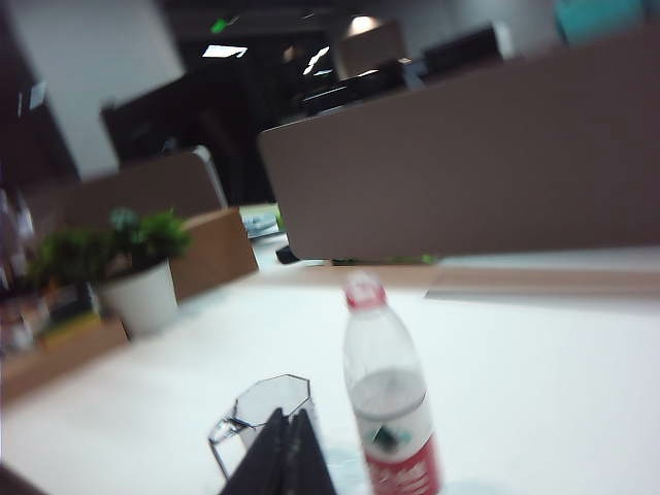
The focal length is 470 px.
What lateral offset do the fingertips have to make up to be aligned with the bottle at pixel column 391, row 403?
A. left 1.9in
B. right 1.9in
B
What is the projected distance from the fingertips to the bottle at pixel column 391, row 403 along the approach direction?
A. 4.1in
B. 7.2in
B
